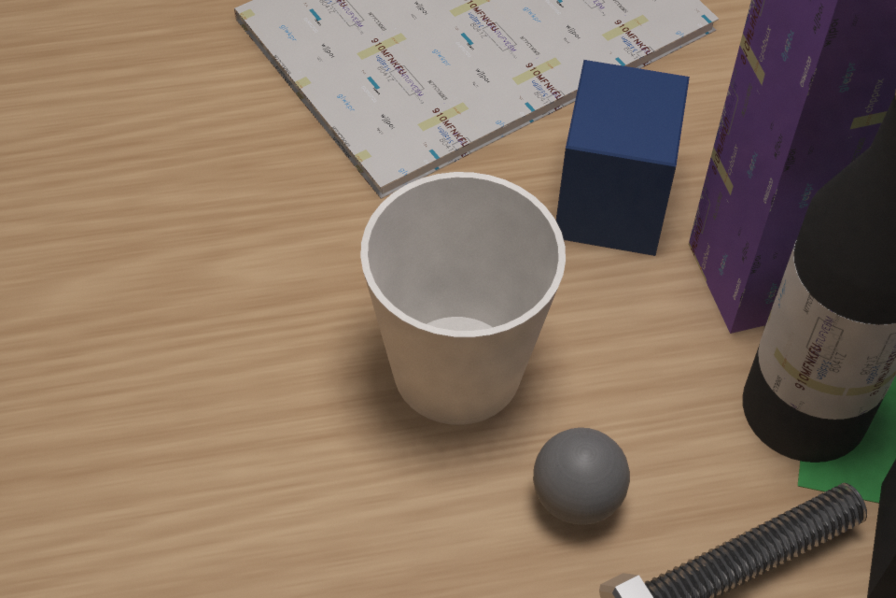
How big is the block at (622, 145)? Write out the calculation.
Physical span ≈ 9.0 cm
Edges: (605, 246), (635, 68)
Span in the image = √((635 - 605)² + (246 - 68)²) = 181 px
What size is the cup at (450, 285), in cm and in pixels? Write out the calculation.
Physical span ≈ 11.3 cm
Edges: (404, 400), (494, 177)
Span in the image = √((494 - 404)² + (400 - 177)²) = 240 px
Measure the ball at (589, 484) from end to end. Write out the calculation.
Physical span ≈ 4.2 cm
Edges: (547, 441), (615, 510)
Span in the image = √((615 - 547)² + (510 - 441)²) = 97 px
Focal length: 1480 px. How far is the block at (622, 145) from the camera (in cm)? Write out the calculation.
Distance = focal length × physical span / span in the image = 1480 × 9.0 / 181 = 73.6 cm
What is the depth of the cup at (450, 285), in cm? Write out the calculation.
Distance = focal length × physical span / span in the image = 1480 × 11.3 / 240 = 69.7 cm
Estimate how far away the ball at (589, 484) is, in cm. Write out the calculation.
Distance = focal length × physical span / span in the image = 1480 × 4.2 / 97 = 64.1 cm
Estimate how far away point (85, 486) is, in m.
0.672
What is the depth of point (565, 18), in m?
0.835
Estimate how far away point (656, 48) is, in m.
0.823
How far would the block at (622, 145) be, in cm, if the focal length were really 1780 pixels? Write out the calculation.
Distance = focal length × physical span / span in the image = 1780 × 9.0 / 181 = 88.5 cm
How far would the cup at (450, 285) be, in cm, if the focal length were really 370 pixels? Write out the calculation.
Distance = focal length × physical span / span in the image = 370 × 11.3 / 240 = 17.4 cm
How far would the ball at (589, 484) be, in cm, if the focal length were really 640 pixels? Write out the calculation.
Distance = focal length × physical span / span in the image = 640 × 4.2 / 97 = 27.7 cm
